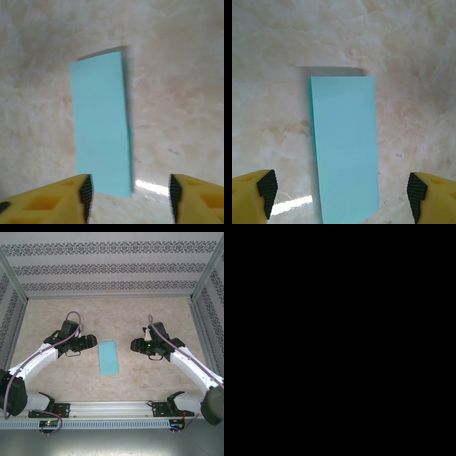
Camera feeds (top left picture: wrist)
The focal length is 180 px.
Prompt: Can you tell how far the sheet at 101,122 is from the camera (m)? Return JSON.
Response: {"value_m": 0.280}

